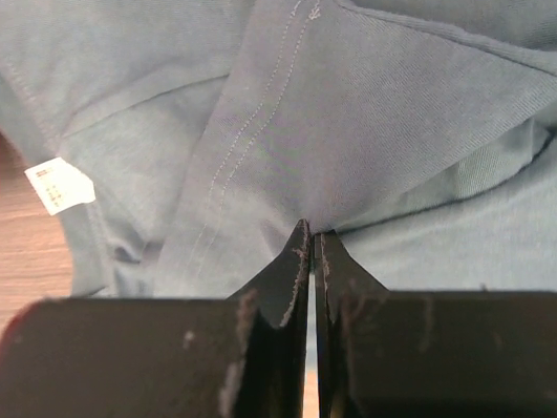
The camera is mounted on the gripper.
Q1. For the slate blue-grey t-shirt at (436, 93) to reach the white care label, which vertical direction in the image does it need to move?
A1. down

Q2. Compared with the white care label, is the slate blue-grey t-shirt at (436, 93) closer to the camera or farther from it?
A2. closer

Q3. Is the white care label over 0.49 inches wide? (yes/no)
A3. yes

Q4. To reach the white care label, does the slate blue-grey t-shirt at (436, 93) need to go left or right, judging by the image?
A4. left

